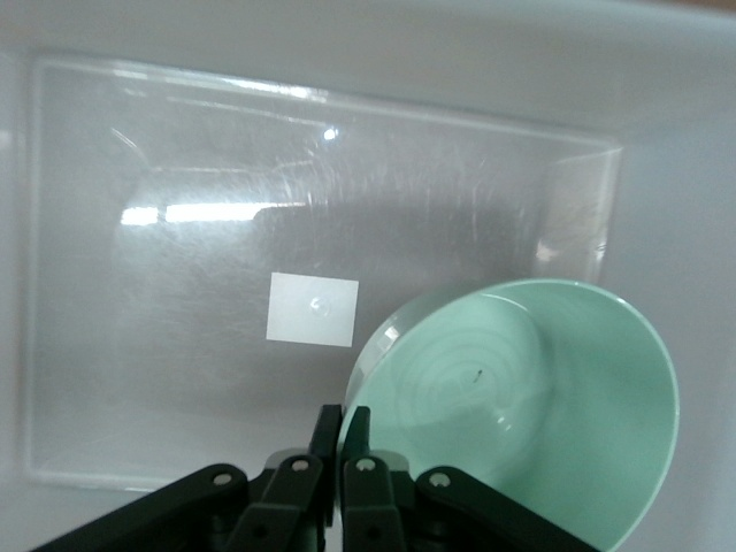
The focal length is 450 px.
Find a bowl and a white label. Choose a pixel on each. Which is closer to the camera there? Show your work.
Bowl: at (539, 414), depth ≈ 19.8 cm
White label: at (312, 309), depth ≈ 23.3 cm
Depths: 19.8 < 23.3
Answer: bowl
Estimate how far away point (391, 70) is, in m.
0.19
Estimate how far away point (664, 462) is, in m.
0.15
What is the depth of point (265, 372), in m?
0.24
